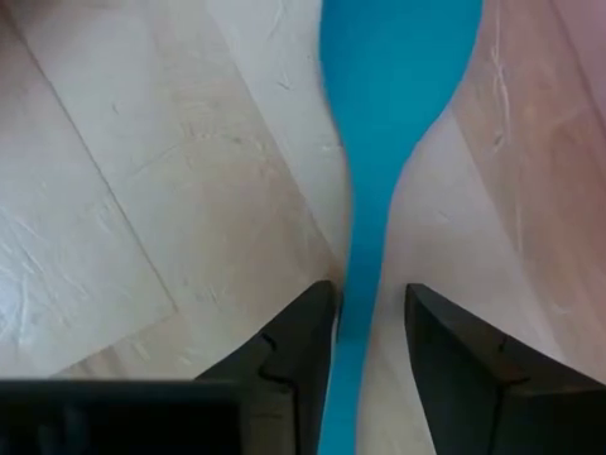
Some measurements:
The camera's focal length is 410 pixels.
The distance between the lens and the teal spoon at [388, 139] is 4 in.
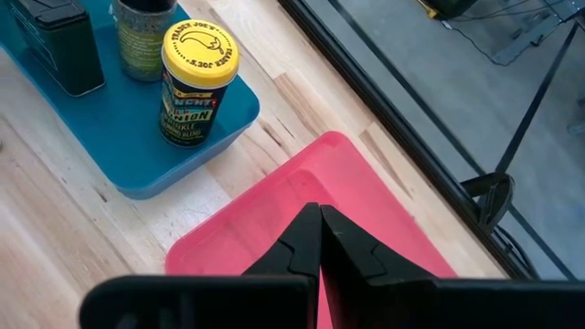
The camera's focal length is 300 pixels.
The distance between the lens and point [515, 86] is 97 in.
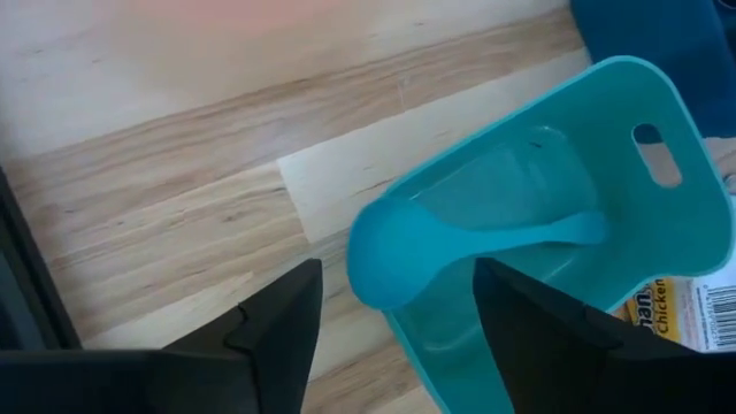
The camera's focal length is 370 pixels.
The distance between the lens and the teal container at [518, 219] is 8 in.
